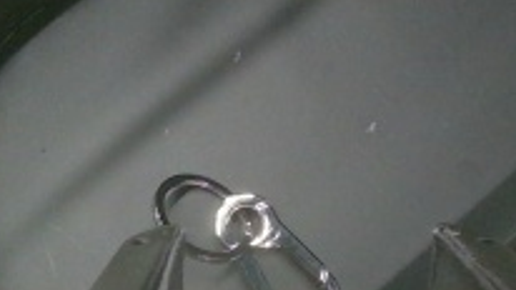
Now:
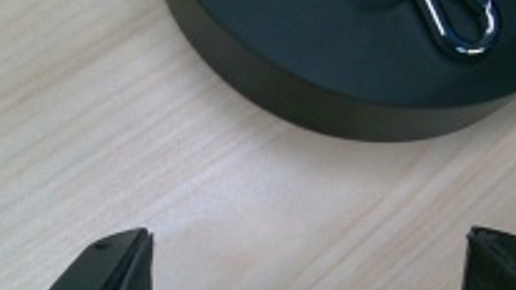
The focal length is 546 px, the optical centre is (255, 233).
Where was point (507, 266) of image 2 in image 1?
on the gripper
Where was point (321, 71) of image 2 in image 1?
out of view
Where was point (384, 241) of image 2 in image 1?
out of view
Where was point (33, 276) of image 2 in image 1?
out of view
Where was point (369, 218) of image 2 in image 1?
out of view
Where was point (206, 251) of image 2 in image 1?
out of view
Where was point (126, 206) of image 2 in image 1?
out of view
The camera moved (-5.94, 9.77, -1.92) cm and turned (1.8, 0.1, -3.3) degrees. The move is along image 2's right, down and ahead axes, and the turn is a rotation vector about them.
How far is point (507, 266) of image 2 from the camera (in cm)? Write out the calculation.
In image 1: it moves with the camera, so can't triangulate
Estimated depth ≈ 8.7 cm
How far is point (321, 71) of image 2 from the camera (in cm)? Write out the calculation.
In image 1: out of view, so can't triangulate
Estimated depth ≈ 17.9 cm
